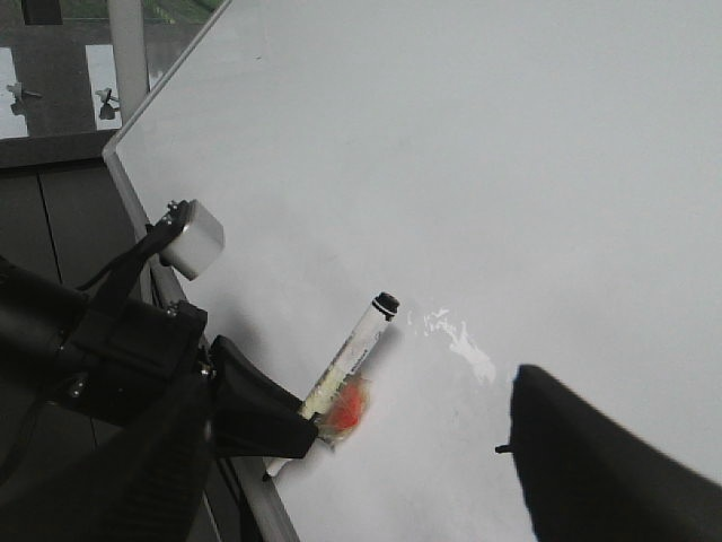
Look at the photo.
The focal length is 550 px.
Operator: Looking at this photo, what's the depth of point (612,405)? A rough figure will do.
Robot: 25 centimeters
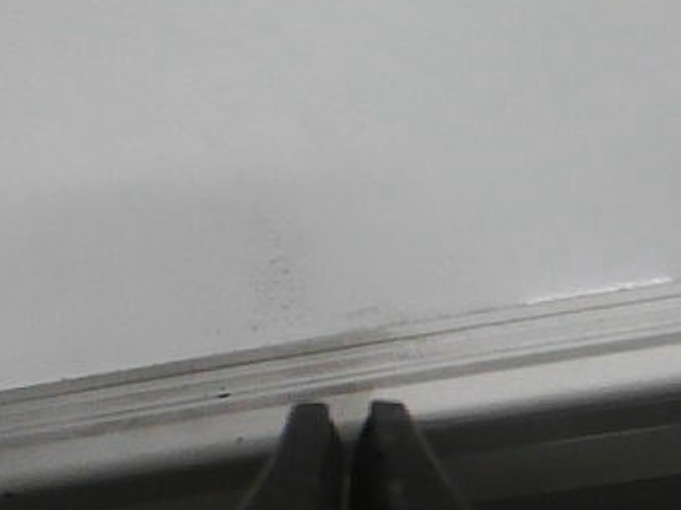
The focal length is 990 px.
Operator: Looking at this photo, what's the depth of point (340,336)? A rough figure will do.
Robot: 19 centimeters
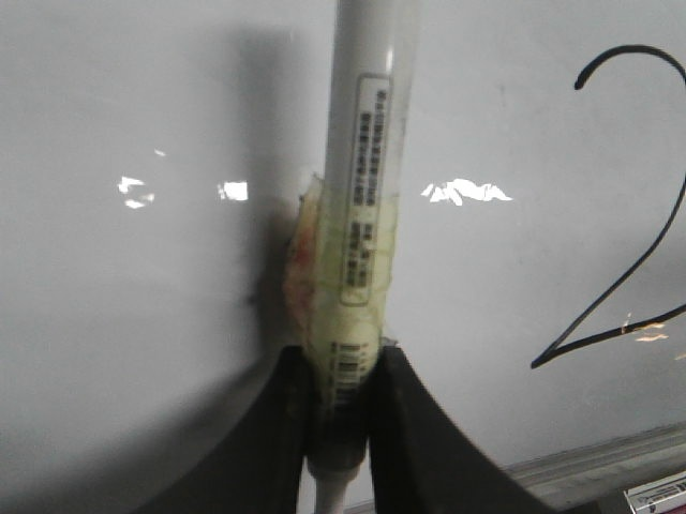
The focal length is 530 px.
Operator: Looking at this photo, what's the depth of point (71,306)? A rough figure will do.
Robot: 11 centimeters
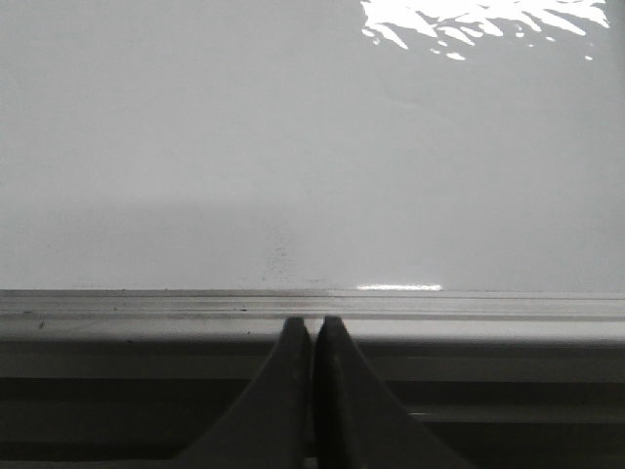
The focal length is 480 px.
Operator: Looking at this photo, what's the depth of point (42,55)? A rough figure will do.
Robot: 20 centimeters
